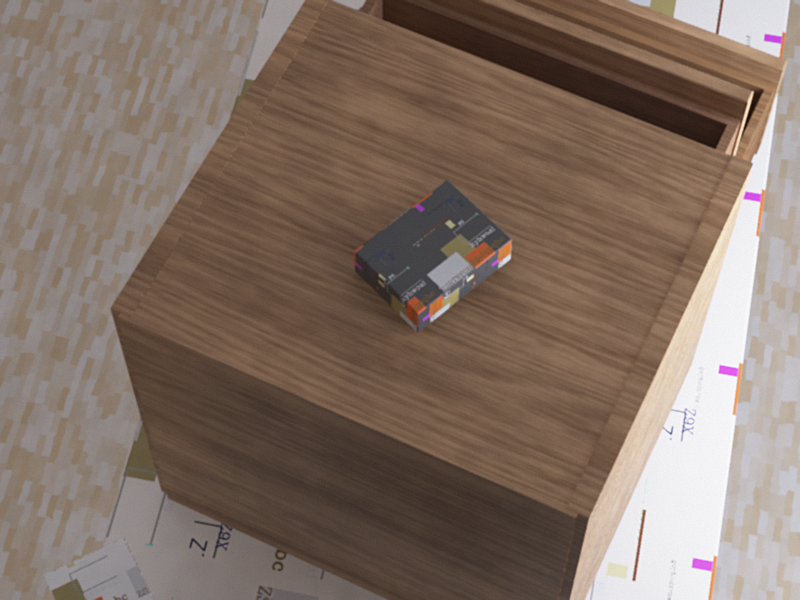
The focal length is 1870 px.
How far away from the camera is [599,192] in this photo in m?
1.400

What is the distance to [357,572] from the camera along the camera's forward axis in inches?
62.06

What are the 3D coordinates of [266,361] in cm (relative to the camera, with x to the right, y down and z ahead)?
(-9.5, 4.4, 133.1)

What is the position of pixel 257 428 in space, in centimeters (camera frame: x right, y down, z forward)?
(-10.7, 9.6, 140.6)

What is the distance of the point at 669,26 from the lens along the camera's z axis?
1.697 metres

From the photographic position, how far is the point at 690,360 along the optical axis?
1658 millimetres

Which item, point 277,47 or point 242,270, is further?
point 277,47

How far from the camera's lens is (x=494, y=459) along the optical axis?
129.5cm

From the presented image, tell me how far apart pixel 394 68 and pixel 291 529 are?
0.396 meters

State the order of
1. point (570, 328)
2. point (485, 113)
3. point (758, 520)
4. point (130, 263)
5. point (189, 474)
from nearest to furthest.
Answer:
point (570, 328), point (485, 113), point (189, 474), point (758, 520), point (130, 263)

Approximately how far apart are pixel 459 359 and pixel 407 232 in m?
0.099

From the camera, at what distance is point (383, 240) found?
134.5 cm

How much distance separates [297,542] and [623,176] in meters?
0.429

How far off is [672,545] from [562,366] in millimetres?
358

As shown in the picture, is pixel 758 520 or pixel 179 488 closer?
pixel 179 488

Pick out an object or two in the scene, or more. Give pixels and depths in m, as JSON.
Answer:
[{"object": "box", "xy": [432, 255], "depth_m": 1.339}]

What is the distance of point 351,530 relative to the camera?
149.8 centimetres

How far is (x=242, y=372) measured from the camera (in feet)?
4.361
